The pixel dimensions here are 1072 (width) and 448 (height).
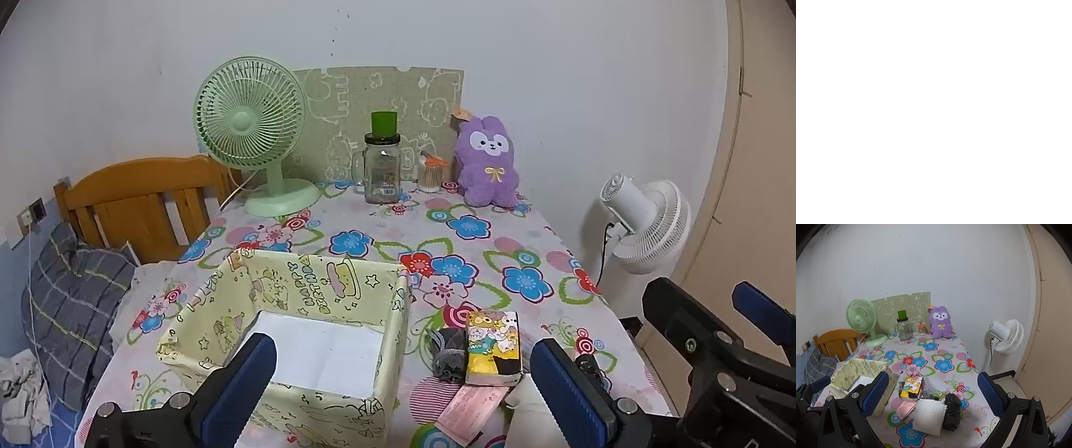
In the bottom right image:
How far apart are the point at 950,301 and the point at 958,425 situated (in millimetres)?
707

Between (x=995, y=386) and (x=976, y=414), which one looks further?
(x=976, y=414)

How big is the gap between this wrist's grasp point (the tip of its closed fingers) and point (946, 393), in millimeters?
215

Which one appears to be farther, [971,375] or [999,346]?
[999,346]

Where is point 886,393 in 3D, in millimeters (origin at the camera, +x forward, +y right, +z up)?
(279, -144, -158)

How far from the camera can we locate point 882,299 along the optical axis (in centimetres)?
66.6

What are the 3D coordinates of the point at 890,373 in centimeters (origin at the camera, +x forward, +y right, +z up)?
(31.4, -13.8, -10.2)

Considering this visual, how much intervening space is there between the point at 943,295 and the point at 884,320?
1.533 feet

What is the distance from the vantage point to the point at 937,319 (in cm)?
64.7

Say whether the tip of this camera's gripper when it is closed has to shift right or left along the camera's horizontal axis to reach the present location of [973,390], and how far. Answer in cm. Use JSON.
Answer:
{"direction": "right", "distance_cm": 12.9}

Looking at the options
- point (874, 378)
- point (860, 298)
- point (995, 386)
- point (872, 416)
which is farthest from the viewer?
point (860, 298)

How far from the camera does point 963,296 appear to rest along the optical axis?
2.251 ft

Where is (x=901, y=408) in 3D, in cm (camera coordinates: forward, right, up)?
(25.1, -8.8, -18.7)

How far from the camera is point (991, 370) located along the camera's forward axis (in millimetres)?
1039

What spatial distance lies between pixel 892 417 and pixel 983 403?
269 millimetres

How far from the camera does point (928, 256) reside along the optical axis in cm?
53.9

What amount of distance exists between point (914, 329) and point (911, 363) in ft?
1.250

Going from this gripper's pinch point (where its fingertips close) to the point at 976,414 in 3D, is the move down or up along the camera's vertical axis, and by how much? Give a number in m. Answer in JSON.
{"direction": "down", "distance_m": 0.163}

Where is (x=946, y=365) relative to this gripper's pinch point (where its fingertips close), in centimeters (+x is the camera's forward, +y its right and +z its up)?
(30.4, 5.5, -5.9)

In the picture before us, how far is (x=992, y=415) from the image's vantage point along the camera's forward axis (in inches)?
8.21

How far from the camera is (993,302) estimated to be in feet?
2.314

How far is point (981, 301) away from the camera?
2.307 ft

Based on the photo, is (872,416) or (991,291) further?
(991,291)

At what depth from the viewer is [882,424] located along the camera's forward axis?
0.205 metres

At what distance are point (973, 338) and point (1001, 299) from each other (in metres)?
0.415

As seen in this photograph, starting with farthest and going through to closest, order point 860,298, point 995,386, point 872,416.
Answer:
point 860,298 > point 872,416 > point 995,386

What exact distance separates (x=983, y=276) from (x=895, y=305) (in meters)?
0.684
